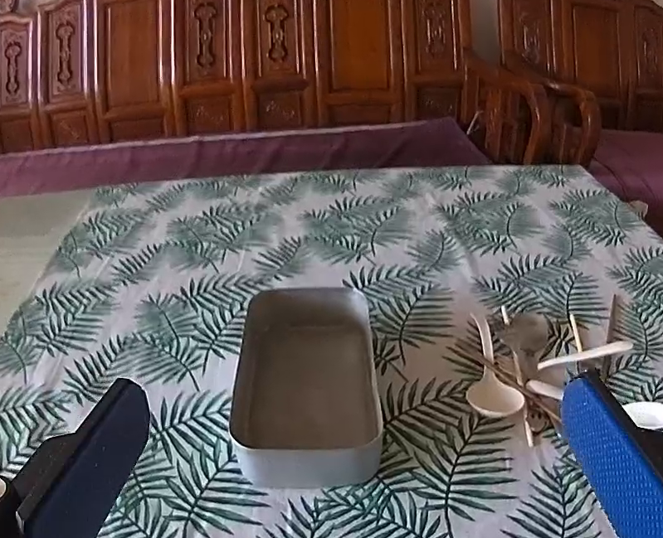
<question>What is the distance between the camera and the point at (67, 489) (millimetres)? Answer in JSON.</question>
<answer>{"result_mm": 78}</answer>
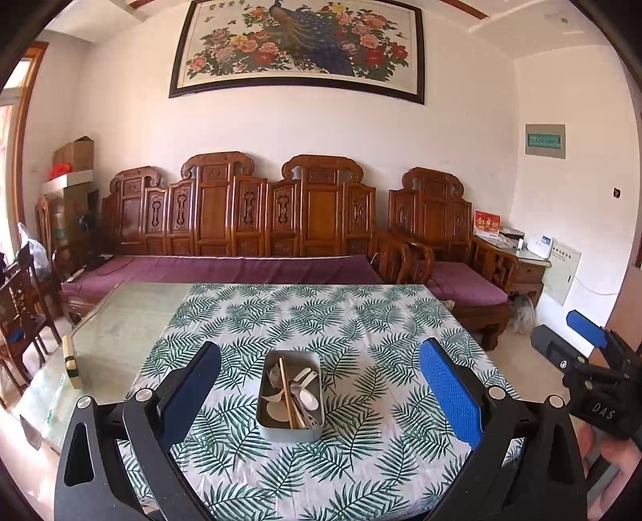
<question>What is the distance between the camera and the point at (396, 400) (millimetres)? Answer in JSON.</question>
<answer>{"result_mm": 475}</answer>
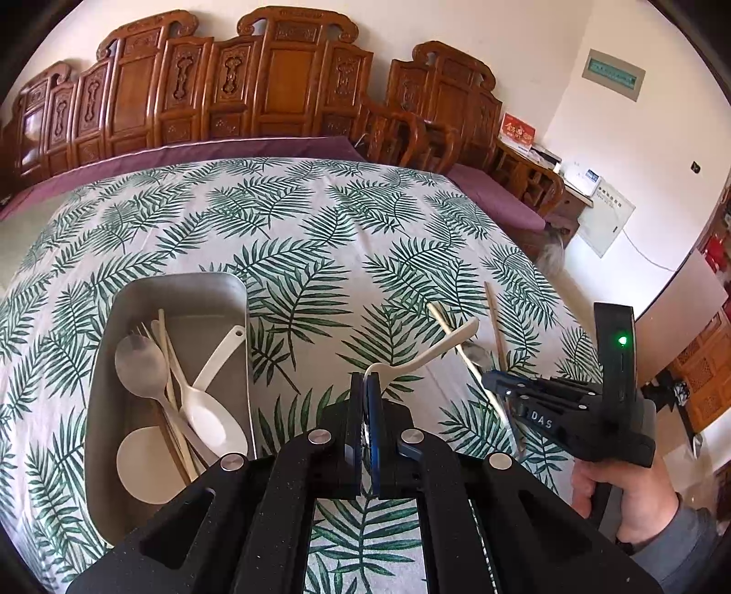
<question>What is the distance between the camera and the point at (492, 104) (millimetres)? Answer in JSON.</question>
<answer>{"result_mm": 1135}</answer>
